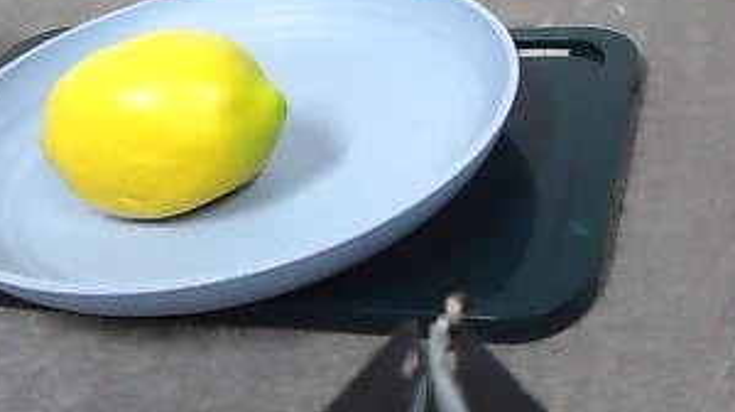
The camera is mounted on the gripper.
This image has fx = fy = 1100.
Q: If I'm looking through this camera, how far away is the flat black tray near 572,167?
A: 35.7cm
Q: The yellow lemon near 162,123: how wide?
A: 7.1cm
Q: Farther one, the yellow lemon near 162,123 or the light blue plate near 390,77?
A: The light blue plate
